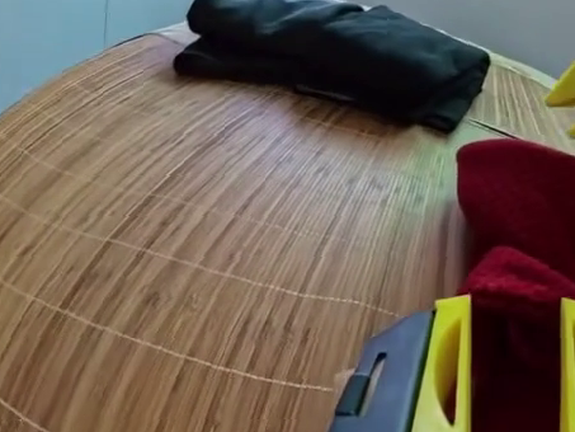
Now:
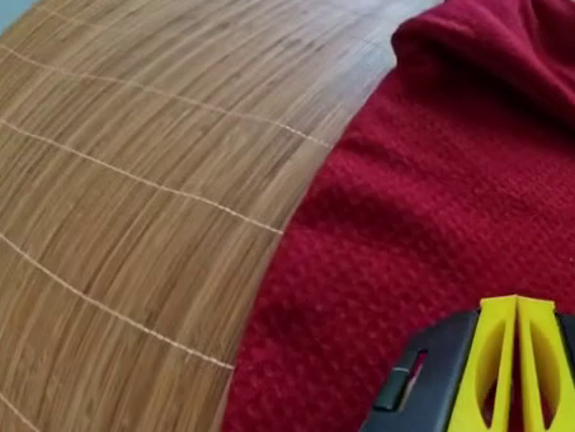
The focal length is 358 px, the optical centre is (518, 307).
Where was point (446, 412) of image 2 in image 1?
moved
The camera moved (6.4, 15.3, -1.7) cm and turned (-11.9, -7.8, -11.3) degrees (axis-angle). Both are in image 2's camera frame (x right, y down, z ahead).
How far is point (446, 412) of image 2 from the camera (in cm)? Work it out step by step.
Same point in image 1: it moved, so can't triangulate
Estimated depth ≈ 8.2 cm
